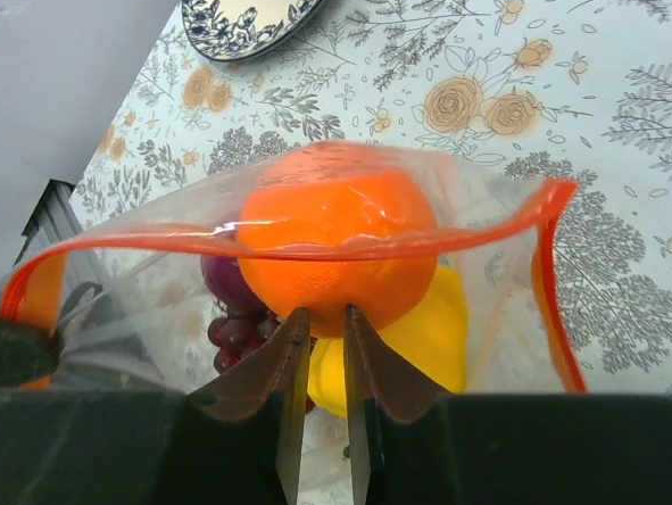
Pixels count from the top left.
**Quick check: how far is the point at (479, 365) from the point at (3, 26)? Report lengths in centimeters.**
56.3 cm

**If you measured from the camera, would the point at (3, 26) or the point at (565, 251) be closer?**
the point at (565, 251)

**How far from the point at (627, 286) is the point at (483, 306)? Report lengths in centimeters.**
7.3 cm

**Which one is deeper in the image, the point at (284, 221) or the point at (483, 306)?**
the point at (483, 306)

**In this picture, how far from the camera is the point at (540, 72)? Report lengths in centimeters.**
27.3 cm

